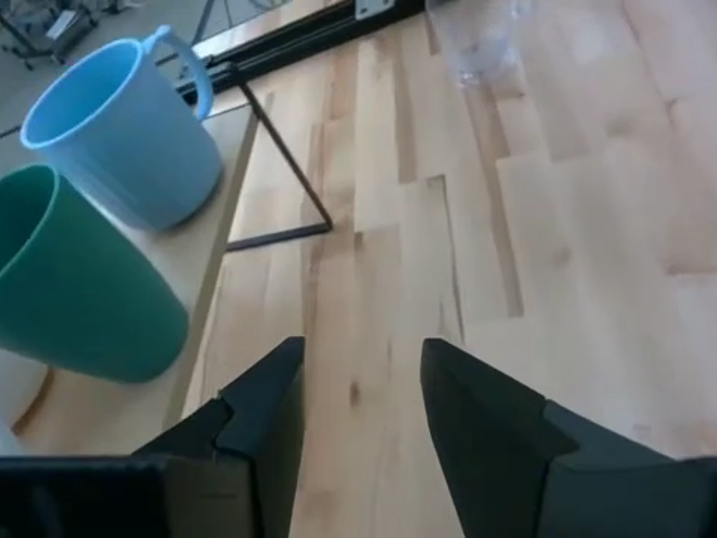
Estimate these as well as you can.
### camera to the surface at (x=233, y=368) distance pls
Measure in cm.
About 41.7 centimeters.

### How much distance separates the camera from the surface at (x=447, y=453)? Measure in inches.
About 3.6 inches.

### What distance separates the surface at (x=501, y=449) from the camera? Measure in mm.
About 70 millimeters.

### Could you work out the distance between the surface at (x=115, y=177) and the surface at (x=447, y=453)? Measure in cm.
About 24.4 centimeters.

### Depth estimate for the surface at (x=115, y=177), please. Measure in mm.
About 261 millimeters.

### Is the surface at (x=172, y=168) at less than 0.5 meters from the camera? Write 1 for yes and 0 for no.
1

